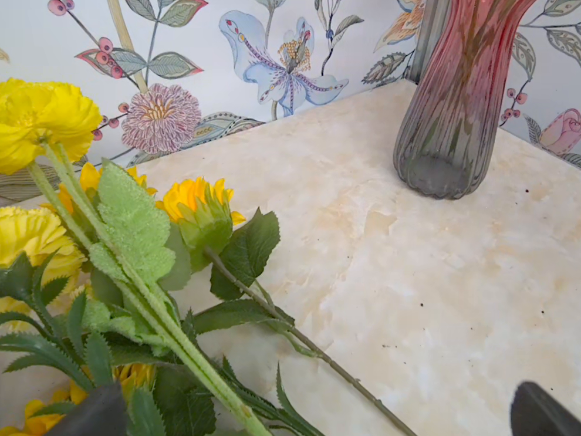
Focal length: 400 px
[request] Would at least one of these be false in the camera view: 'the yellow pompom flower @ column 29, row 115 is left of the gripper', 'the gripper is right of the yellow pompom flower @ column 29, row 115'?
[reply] no
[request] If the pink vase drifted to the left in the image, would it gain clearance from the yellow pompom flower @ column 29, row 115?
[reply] no
